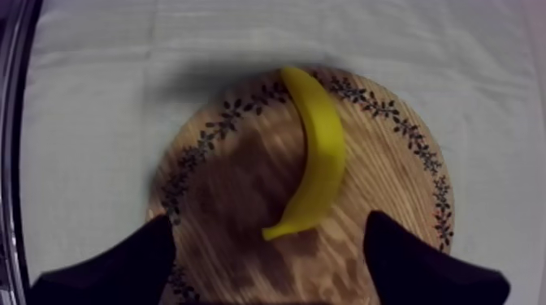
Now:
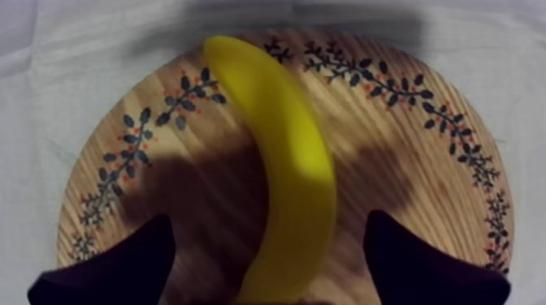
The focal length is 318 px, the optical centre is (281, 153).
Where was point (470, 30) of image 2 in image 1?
[426, 78]
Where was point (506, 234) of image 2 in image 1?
[449, 207]
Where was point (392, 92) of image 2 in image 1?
[375, 109]
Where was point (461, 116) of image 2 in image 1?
[415, 126]
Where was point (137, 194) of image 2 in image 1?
[225, 150]
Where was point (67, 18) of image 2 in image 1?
[184, 34]
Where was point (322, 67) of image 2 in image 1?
[339, 91]
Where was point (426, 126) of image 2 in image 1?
[394, 130]
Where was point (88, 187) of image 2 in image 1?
[190, 142]
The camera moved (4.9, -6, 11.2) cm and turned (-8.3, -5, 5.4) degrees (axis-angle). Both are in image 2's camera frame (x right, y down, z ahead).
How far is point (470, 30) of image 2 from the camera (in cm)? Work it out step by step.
Same point in image 1: (426, 78)
Lens distortion: too large to triangulate
Depth: about 16.5 cm
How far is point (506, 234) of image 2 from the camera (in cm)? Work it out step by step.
Same point in image 1: (449, 207)
Lens distortion: too large to triangulate
Depth: about 17.2 cm
